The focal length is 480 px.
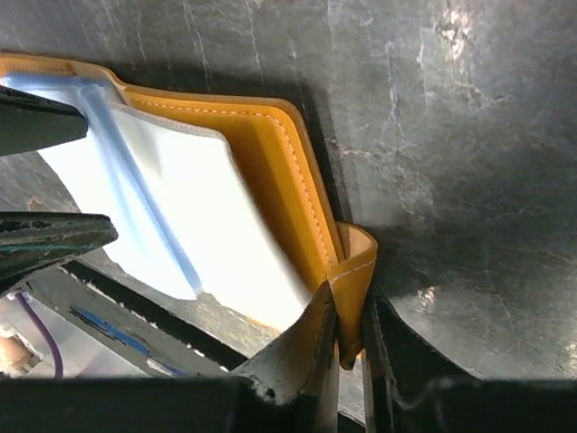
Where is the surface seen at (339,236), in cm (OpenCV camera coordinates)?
(1.5, 0.6, 13.5)

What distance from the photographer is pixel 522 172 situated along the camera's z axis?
0.294ft

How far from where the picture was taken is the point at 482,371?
139mm

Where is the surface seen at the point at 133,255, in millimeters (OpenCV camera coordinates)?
(-67, 17, 222)

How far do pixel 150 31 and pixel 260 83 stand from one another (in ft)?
0.123

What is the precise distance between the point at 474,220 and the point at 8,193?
12.68 inches

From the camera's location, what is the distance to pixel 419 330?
14.6cm

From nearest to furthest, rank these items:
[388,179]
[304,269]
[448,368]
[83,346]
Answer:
[448,368] < [388,179] < [304,269] < [83,346]

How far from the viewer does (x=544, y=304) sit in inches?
4.20

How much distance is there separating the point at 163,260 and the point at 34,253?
56 mm

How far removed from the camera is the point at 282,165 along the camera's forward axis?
0.414 ft

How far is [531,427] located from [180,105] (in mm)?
127

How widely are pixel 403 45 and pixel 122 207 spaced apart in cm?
14.0

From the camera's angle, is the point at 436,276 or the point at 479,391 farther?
the point at 436,276

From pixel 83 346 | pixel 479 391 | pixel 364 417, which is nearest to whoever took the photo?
pixel 479 391

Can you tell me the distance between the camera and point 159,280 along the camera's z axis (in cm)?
22.2

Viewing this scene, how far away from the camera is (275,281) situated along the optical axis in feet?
0.517

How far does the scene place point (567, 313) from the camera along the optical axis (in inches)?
4.08

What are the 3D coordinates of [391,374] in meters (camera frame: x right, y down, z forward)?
(0.017, 0.025, 0.075)

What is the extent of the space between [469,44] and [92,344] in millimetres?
531

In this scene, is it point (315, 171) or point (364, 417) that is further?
point (364, 417)

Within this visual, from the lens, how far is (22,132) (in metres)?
0.169
